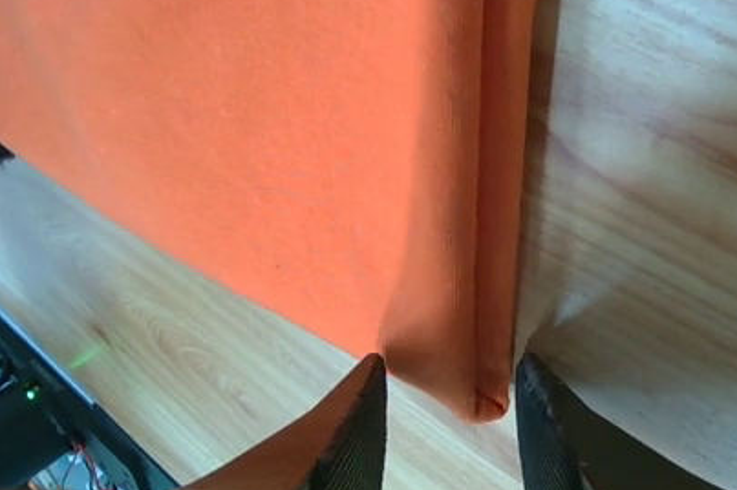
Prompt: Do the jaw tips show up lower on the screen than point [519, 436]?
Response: No.

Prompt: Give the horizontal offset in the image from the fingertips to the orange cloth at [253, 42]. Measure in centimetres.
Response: Left by 3.5 centimetres.

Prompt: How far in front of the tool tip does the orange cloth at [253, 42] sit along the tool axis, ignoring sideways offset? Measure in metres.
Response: Roughly 0.031 metres.

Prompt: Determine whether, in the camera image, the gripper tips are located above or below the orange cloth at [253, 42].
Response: Below.

